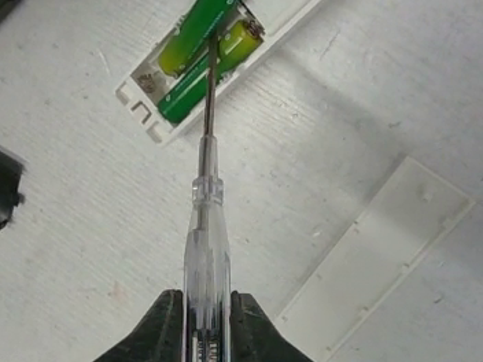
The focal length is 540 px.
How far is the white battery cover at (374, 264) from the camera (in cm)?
21.8
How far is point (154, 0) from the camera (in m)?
0.20
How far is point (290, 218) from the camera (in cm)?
21.9
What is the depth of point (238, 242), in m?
0.23
